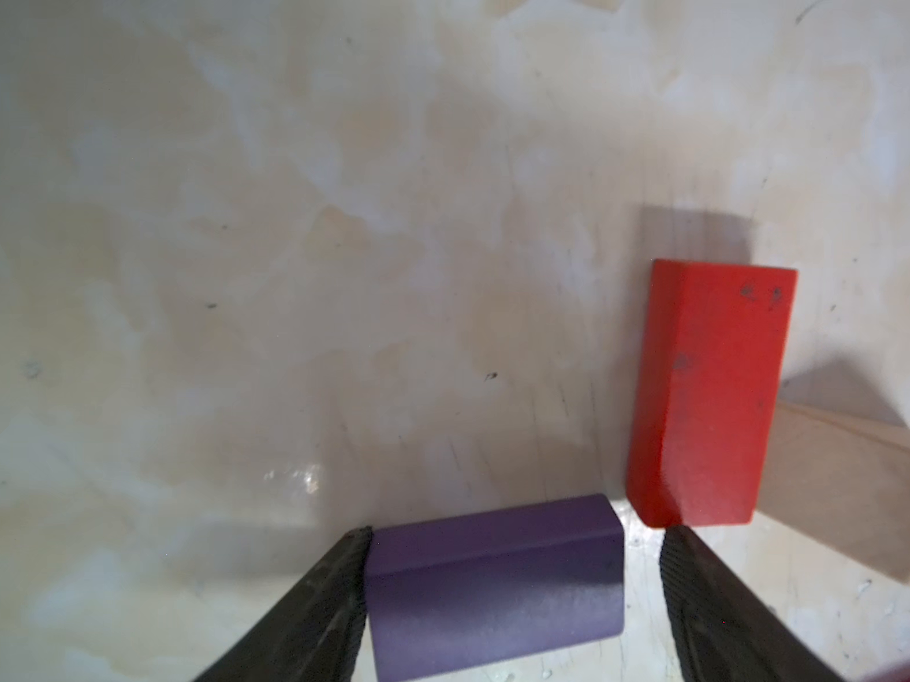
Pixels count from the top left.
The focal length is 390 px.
The red rectangular block at [719, 308] - right of the hand or not?
Options: Yes | No
Answer:
Yes
Determine the vertical component, in the gripper camera image, of the red rectangular block at [719, 308]'s offset from the gripper's pointing line.
Options: 54 mm up | 54 mm down
Answer:
54 mm up
How much space is there between your fingertips and the purple block at [499, 585]?
Answer:
8 mm
How far ahead, along the approach direction, is the red rectangular block at [719, 308] from the gripper fingers?
Answer:
15 mm
